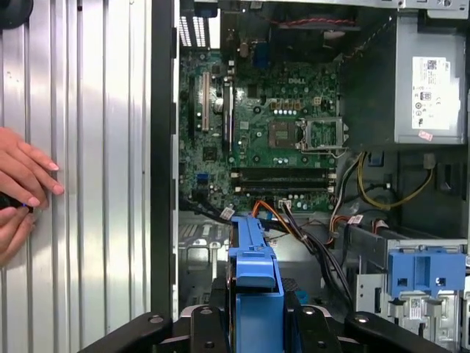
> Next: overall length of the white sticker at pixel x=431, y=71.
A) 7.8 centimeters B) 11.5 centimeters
A)
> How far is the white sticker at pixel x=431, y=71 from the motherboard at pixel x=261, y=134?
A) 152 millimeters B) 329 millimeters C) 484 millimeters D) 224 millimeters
D)
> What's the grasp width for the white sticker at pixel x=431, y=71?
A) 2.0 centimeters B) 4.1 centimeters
B)
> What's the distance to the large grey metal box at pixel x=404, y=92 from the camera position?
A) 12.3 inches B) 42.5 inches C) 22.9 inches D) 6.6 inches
A)
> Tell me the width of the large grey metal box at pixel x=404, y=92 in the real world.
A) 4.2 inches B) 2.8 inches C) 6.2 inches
C)
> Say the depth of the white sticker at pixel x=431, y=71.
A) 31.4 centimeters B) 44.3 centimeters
A)
